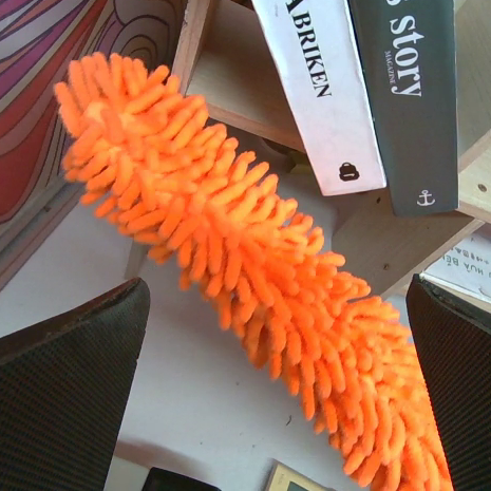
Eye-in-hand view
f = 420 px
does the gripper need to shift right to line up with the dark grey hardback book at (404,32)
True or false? true
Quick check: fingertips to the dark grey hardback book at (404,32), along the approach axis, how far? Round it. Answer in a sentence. For the fingertips to be even with the dark grey hardback book at (404,32), the arm must advance 9 cm.
